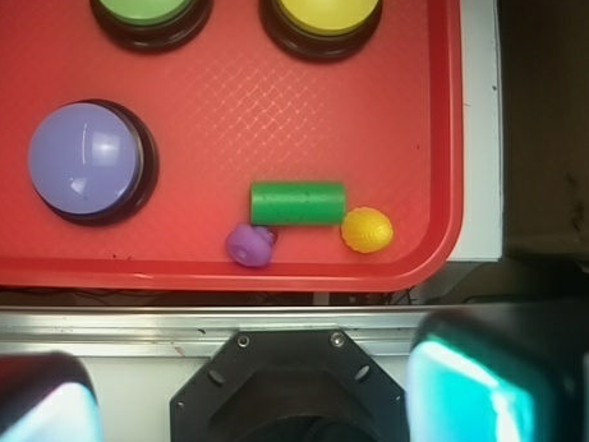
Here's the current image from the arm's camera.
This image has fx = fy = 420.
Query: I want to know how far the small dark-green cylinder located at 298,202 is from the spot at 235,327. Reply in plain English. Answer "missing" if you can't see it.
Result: Straight line: 0.093 m.
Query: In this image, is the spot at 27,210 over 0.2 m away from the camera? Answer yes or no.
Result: Yes.
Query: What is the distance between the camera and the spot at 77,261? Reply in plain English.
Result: Approximately 0.282 m.
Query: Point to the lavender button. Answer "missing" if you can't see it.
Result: 88,159
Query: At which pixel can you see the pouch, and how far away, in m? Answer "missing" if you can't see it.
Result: missing
